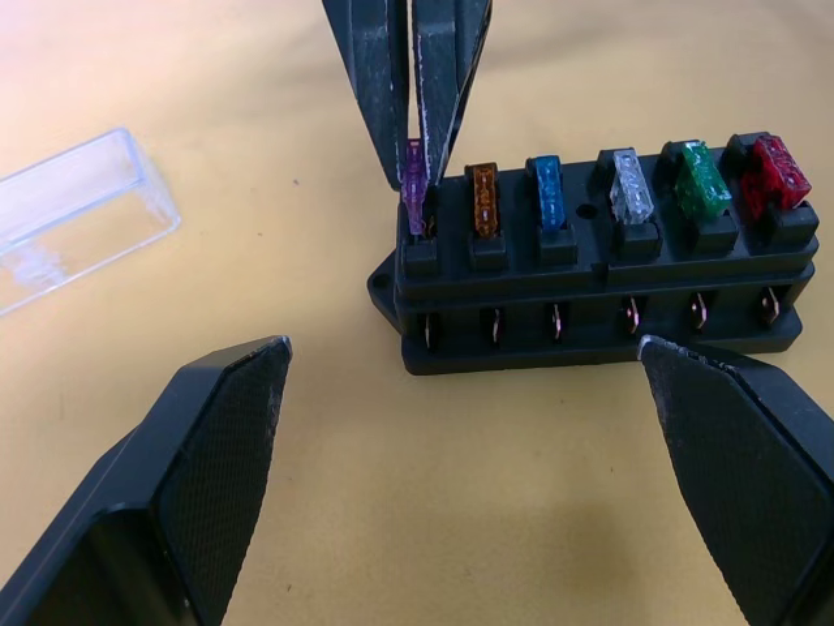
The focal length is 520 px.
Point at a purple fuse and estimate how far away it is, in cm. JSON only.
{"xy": [417, 184], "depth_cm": 10.7}
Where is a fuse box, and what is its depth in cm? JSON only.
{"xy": [605, 281], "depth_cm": 11.2}
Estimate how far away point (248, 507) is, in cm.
7.8
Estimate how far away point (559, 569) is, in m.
0.10
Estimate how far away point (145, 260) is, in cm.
17.1
